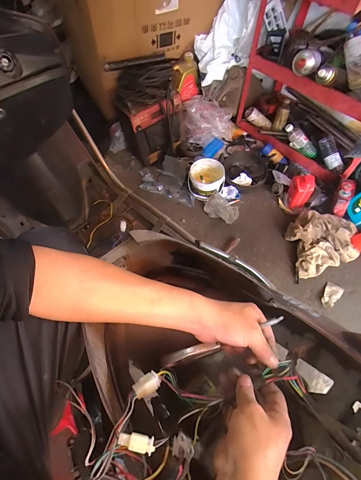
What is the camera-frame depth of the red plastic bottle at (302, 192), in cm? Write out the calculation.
Edge pixels: (306, 174), (293, 209)
True span across the line of sight ≈ 17.2 cm
Apparent span = √((306 - 293)² + (209 - 174)²) = 37 px
Focal length ≈ 260 px
Depth = focal length · true span / apparent span = 260 · 17.2 / 37 = 120.9 cm
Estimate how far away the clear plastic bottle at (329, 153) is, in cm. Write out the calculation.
Edge pixels: (323, 137), (338, 171)
True span across the line of sight ≈ 17.9 cm
Apparent span = √((338 - 323)² + (171 - 137)²) = 37 px
Depth = focal length · true span / apparent span = 260 · 17.9 / 37 = 125.8 cm
